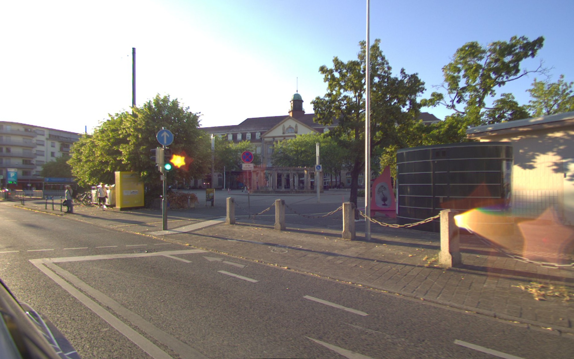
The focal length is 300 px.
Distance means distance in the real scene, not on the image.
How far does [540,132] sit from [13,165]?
10379 cm

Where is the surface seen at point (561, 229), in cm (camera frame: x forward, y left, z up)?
(983, -921, -162)

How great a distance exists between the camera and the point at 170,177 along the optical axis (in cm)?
1919

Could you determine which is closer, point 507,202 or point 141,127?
point 507,202

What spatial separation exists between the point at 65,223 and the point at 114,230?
14.4 ft

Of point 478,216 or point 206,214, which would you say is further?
point 206,214

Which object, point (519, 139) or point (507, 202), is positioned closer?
point (507, 202)

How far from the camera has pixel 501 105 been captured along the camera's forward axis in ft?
65.3

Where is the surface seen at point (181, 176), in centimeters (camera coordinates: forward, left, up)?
(1912, 646, 15)

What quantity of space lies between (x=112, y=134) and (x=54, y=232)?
12579 mm

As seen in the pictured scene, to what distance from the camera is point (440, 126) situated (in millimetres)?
23082

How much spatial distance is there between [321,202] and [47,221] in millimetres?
20054

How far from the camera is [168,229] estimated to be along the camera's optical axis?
1159 centimetres

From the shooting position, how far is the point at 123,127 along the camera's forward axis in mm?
21849

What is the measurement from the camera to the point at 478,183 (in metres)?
8.63

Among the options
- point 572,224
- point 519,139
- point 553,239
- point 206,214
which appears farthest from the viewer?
point 206,214

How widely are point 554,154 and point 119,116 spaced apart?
25.0 m

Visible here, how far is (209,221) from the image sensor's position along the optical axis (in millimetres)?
13430

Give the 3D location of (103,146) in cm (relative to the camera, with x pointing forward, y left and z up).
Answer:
(2214, 1327, 230)

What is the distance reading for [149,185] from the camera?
1943 cm

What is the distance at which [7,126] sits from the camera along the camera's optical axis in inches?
3036

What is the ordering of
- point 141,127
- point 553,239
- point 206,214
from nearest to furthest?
point 553,239 < point 206,214 < point 141,127

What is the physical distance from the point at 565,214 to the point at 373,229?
7311 mm
